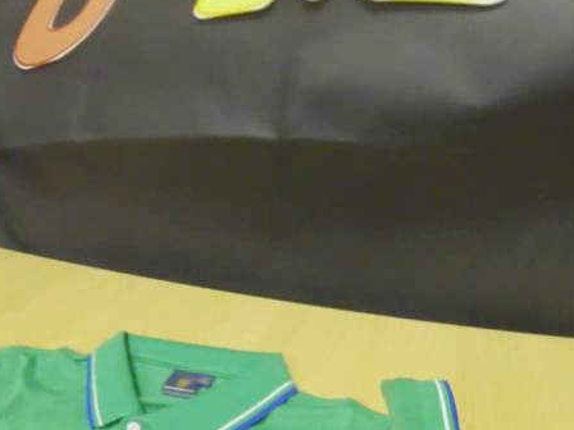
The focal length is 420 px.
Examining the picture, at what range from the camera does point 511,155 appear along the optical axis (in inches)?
12.67

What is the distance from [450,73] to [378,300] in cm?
27.1

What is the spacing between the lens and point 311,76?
1.270 ft

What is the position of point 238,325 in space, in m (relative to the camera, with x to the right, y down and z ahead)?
(-0.052, 0.122, 0.399)

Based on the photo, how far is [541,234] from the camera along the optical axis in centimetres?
33.1

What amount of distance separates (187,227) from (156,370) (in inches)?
8.51

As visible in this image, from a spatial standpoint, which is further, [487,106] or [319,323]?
[319,323]

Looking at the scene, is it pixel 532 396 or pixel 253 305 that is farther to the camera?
pixel 253 305

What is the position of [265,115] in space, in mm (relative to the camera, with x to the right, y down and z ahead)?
(-27, -114, 410)

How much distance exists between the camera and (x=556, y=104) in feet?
0.950

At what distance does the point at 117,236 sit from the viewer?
524 mm

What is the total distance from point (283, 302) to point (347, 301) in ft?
0.240

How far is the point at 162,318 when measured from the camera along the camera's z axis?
414mm

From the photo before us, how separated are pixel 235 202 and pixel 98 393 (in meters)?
0.259

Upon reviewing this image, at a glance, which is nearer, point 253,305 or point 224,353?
point 224,353

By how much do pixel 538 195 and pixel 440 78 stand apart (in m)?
0.153

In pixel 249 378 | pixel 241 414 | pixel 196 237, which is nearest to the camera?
pixel 241 414

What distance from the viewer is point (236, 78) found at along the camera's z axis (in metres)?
0.422

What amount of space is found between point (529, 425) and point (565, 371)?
9.7cm

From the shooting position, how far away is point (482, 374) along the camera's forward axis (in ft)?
0.953

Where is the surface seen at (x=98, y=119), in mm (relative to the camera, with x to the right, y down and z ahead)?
(-263, -153, 496)

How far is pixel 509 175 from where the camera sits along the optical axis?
32.9 cm

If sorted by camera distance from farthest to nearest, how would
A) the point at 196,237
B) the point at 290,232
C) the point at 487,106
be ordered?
1. the point at 196,237
2. the point at 290,232
3. the point at 487,106
